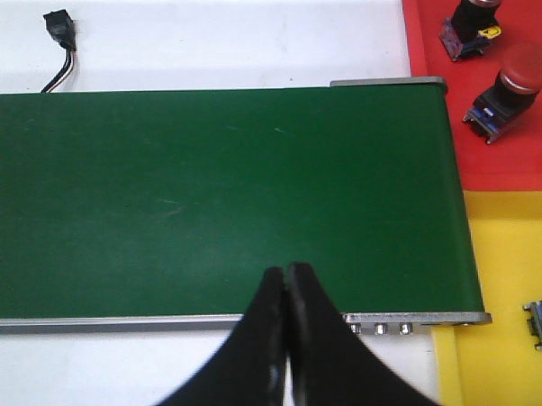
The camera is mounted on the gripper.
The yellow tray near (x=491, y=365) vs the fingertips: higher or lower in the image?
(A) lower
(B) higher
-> A
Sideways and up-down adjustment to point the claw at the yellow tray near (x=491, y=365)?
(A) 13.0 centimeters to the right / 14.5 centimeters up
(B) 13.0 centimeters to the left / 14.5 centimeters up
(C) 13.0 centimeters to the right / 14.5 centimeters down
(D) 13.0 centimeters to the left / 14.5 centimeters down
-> C
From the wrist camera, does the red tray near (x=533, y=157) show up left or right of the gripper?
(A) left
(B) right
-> B
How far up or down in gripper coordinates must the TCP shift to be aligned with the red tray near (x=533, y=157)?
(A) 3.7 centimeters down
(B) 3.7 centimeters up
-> A
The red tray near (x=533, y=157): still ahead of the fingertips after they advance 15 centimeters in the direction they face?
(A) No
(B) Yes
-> B
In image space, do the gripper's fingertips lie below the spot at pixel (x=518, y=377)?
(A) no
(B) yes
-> A
